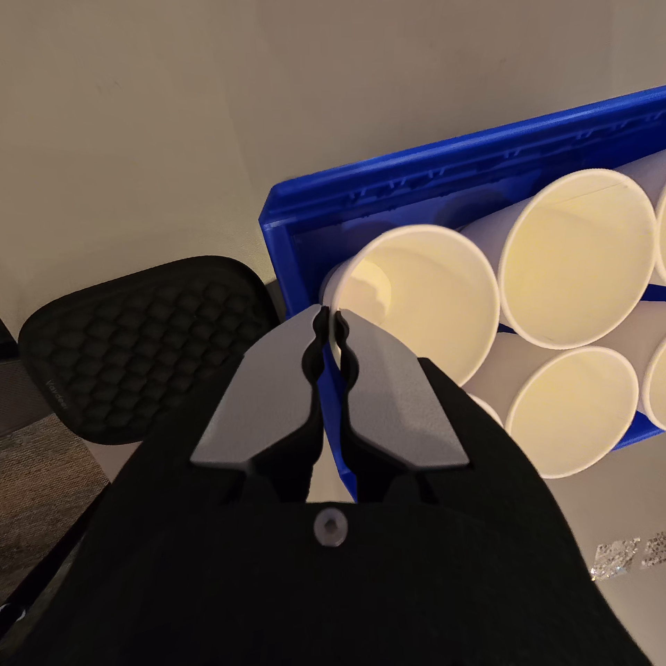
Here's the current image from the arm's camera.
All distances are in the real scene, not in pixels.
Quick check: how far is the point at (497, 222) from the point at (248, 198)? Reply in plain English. Straight-line distance, the point at (497, 222) to the point at (248, 198): 0.171 m.
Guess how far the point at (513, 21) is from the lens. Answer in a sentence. The z-distance from the camera to the point at (513, 21) is 0.210 m.
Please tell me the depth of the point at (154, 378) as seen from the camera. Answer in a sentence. In camera coordinates, the point at (154, 378) has a depth of 0.217 m.
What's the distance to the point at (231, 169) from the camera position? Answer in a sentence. By my estimate, the point at (231, 169) is 0.206 m from the camera.
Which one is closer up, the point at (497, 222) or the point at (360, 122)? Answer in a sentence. For the point at (497, 222) versus the point at (360, 122), closer to the camera is the point at (497, 222).
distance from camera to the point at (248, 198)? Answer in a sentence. The range from the camera to the point at (248, 198) is 0.213 m.
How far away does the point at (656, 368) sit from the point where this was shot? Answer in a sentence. Looking through the camera, the point at (656, 368) is about 0.180 m away.
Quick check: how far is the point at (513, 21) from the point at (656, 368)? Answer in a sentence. The Euclidean distance from the point at (513, 21) to the point at (656, 368) measures 0.268 m.
